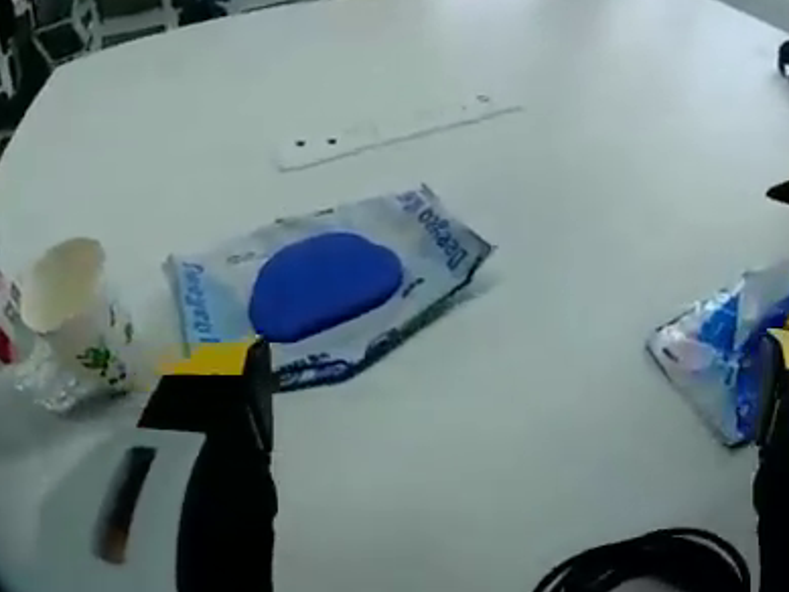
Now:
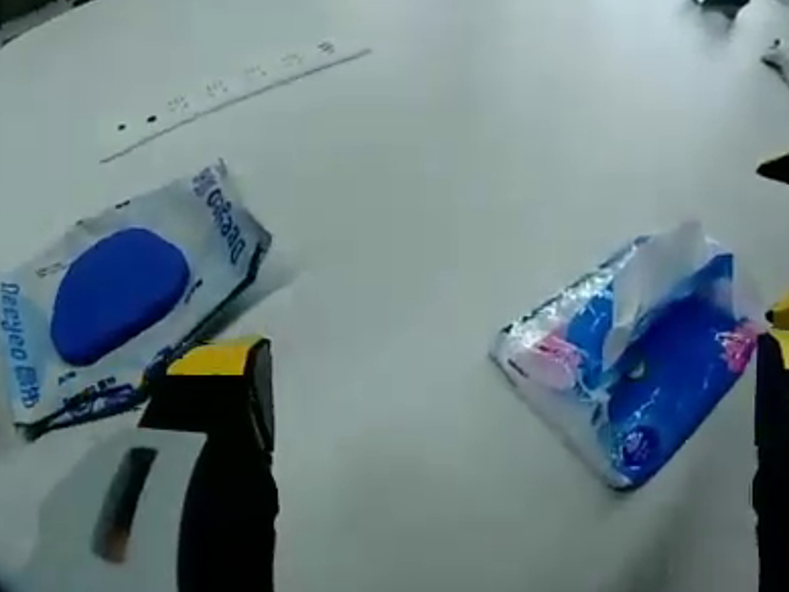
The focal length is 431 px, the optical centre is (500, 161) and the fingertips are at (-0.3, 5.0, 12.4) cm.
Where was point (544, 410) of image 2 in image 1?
[685, 387]
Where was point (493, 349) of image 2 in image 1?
[649, 342]
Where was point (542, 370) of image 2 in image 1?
[690, 354]
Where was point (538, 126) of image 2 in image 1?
[668, 183]
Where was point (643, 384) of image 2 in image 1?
[750, 372]
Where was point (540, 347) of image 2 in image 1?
[686, 340]
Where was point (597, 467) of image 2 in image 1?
[720, 429]
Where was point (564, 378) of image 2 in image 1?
[706, 361]
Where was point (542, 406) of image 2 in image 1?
[683, 384]
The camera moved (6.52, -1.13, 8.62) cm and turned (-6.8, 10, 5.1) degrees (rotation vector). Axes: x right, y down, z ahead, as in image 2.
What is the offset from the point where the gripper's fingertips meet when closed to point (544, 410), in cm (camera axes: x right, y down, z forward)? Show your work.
Same point in image 1: (685, 387)
Lens distortion: too large to triangulate
Depth ~ 18.0 cm
Right of the camera ~ 2.1 cm
Down from the camera ~ 11.8 cm
From the fingertips = (right, down, depth) - fingertips = (2.1, 11.8, 18.0) - (-0.3, 5.0, 12.4) = (2.4, 6.8, 5.6) cm
Between the fingers? no
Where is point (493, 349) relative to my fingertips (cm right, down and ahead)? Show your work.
Same point in image 1: (649, 342)
Lens distortion: too large to triangulate
Depth ~ 20.5 cm
Right of the camera ~ -0.3 cm
Down from the camera ~ 9.6 cm
From the fingertips = (right, down, depth) - fingertips = (-0.3, 9.6, 20.5) - (-0.3, 5.0, 12.4) = (0.0, 4.6, 8.1) cm
Between the fingers? no
